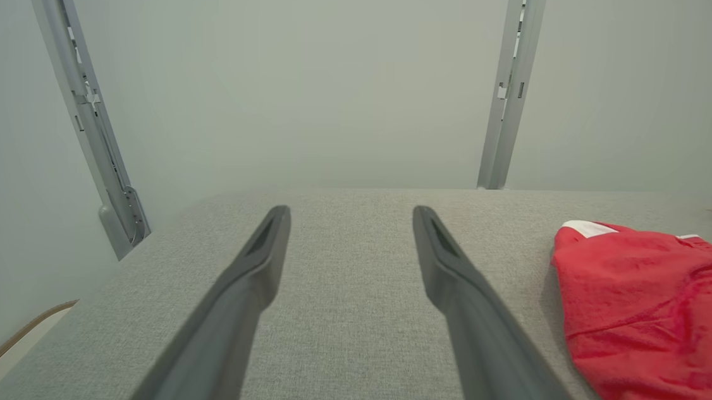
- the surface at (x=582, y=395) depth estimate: 21cm
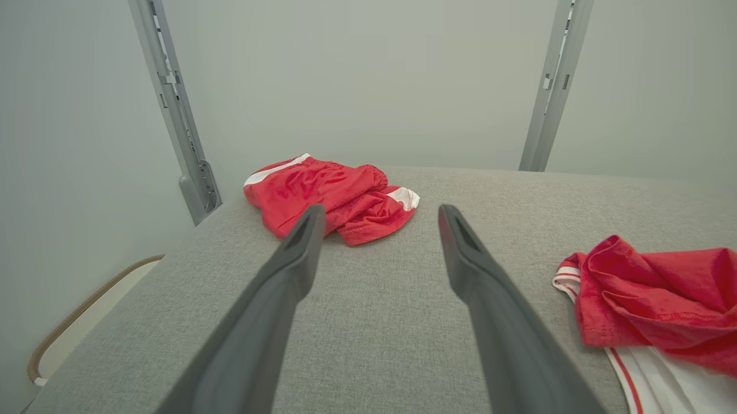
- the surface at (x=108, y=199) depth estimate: 56cm
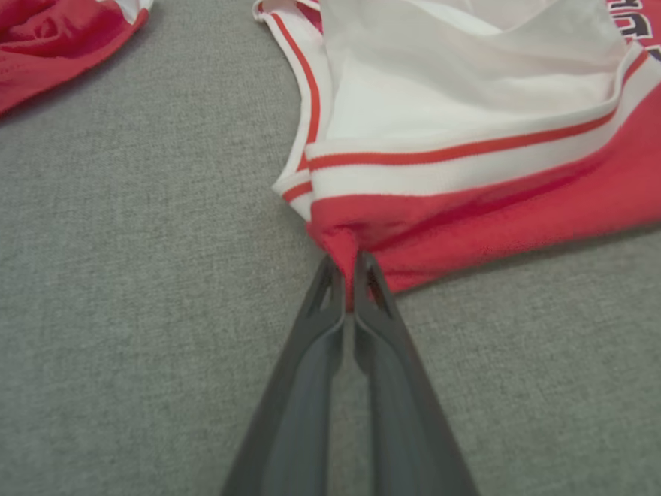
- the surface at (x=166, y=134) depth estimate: 15cm
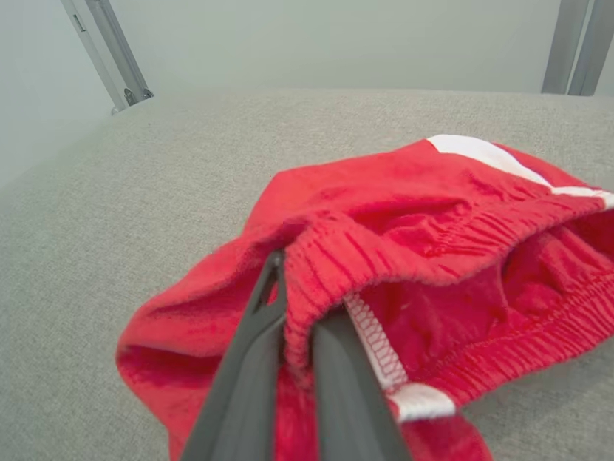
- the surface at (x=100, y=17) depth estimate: 85cm
